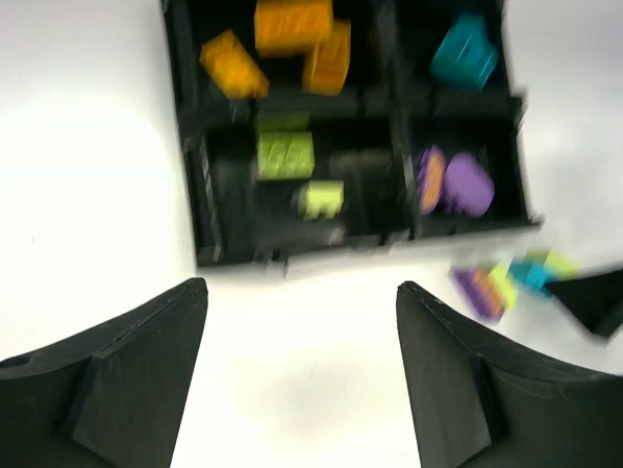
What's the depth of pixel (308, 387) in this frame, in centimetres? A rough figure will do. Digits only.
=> 38
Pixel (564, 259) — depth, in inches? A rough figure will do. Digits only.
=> 17
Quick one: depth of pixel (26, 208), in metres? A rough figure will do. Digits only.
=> 0.33
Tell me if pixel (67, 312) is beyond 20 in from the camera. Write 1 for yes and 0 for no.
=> 0
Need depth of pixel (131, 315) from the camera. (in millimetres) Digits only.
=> 105
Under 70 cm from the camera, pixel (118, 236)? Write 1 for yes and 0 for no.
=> 1
